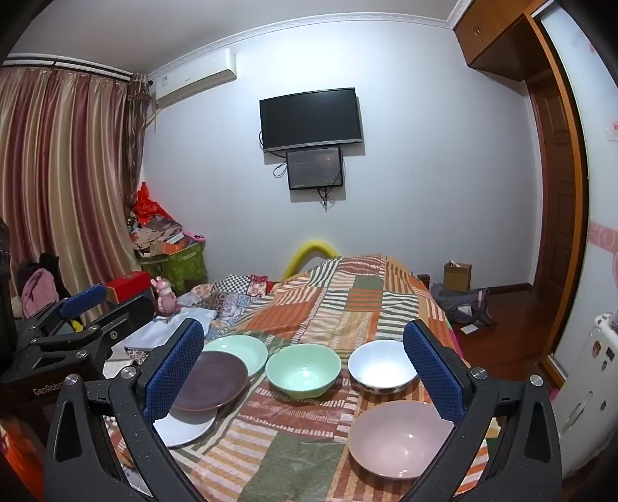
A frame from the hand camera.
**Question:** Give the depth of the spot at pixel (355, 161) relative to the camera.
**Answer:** Roughly 161.2 cm

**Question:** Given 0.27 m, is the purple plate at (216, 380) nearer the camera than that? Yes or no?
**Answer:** No

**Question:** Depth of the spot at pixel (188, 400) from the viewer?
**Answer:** Roughly 36.2 cm

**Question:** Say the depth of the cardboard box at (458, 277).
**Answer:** Roughly 139.5 cm

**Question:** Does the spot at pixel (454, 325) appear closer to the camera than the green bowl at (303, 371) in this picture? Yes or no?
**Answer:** No

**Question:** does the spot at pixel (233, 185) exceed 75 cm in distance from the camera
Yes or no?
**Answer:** Yes

